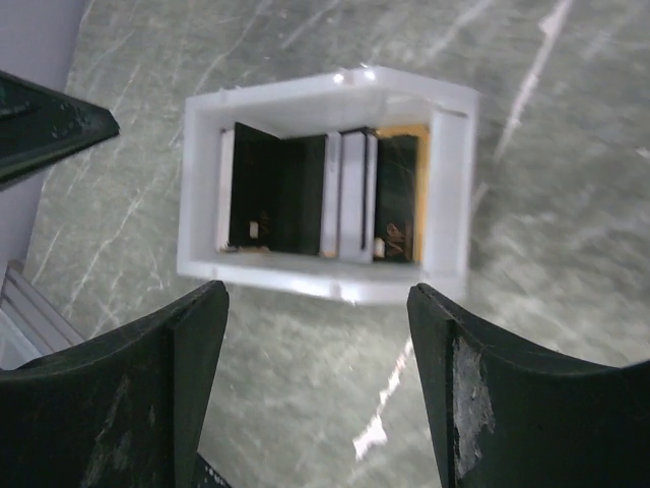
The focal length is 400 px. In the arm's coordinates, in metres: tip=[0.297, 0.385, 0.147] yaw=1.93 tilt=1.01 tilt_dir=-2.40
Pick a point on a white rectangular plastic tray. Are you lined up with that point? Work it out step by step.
White rectangular plastic tray: pixel (376, 96)
Where the gripper would land if lowered straight down: (396, 276)
Error right in the picture ≈ -0.010 m
Error up in the picture ≈ 0.098 m
Picture right, in the arm's axes = (cos(yaw), sin(yaw)) = (cos(1.93), sin(1.93)) = (-0.352, 0.936)
Picture up, in the arm's axes = (-sin(yaw), cos(yaw)) = (-0.936, -0.352)
Move = error right × picture right + error up × picture up = -0.010 × (-0.352, 0.936) + 0.098 × (-0.936, -0.352) = (-0.088, -0.044) m
Target = tip + move = (0.297, 0.385) + (-0.088, -0.044) = (0.209, 0.341) m
Distance to move = √((-0.088)² + (-0.044)²) = 0.098 m
Lined up (within 0.02 m)? 0.098 ≥ 0.02, so no
